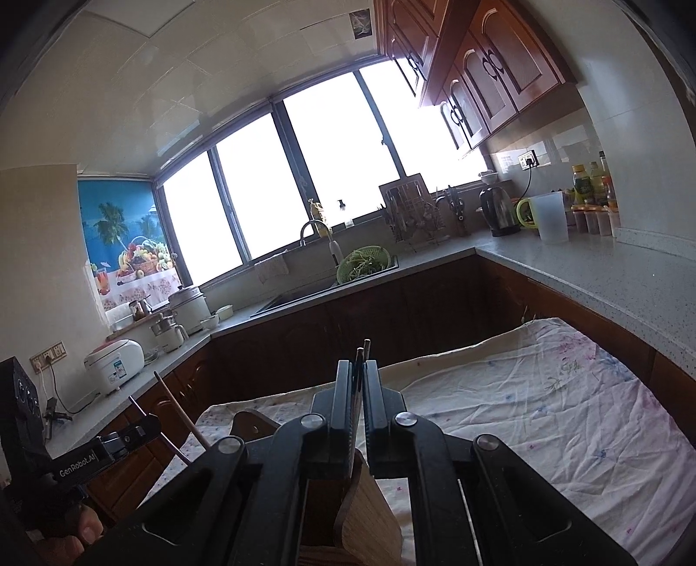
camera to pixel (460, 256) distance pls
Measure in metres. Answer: About 1.071 metres
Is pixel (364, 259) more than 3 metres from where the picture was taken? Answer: No
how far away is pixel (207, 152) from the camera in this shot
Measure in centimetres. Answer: About 178.1 centimetres
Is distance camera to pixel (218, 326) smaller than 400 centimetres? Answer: Yes
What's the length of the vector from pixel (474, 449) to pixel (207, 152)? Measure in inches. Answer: About 98.4 inches
